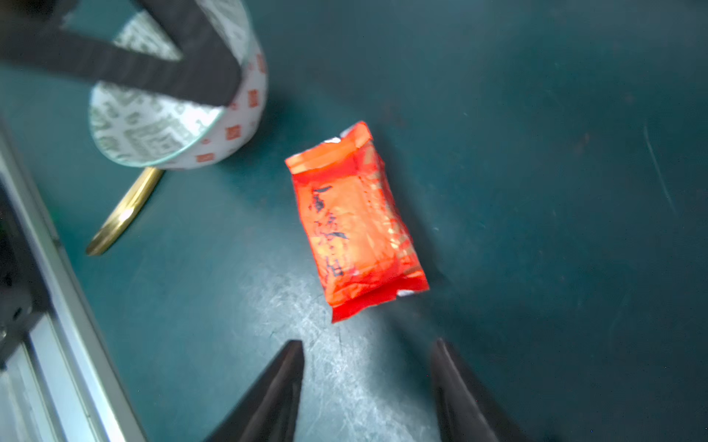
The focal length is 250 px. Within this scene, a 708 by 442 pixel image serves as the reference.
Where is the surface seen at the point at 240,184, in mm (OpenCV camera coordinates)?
(-92, -24, 193)

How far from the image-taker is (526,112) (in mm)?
154

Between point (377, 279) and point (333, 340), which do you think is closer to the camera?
point (377, 279)

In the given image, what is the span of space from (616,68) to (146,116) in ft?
1.025

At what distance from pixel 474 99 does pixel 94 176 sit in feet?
1.111

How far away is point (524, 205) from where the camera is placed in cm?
14.3

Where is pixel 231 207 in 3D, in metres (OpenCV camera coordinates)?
(-0.098, -0.007, 0.191)

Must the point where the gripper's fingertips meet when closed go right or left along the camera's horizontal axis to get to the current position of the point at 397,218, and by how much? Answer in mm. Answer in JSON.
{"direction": "right", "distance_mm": 20}

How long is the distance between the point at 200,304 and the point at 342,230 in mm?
130

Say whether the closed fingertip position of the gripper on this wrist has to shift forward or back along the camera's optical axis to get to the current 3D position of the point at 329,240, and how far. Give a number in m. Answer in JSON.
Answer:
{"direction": "forward", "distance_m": 0.030}

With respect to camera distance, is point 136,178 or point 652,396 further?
point 136,178

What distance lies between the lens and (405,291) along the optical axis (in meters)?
0.125

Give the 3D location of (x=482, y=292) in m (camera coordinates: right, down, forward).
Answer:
(0.069, 0.039, 0.138)

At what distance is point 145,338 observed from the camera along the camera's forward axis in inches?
7.21

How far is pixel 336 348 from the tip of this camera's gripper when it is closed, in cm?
6.1

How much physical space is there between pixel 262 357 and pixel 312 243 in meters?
0.085

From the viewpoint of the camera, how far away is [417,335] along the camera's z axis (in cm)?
14.0

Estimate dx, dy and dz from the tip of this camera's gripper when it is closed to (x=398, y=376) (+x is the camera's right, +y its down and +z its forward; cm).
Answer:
(2.1, 3.3, 4.3)

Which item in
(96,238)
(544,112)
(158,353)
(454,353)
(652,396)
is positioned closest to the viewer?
(454,353)

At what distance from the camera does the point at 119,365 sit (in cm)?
18.3

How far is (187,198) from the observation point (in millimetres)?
203

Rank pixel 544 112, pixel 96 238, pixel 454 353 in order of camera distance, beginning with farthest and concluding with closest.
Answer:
pixel 96 238 → pixel 544 112 → pixel 454 353

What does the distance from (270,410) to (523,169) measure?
164mm

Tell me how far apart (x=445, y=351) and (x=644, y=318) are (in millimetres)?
112

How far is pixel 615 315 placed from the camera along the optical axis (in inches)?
4.79

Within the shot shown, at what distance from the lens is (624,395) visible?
0.114 m

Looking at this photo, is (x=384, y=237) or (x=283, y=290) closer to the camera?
(x=384, y=237)
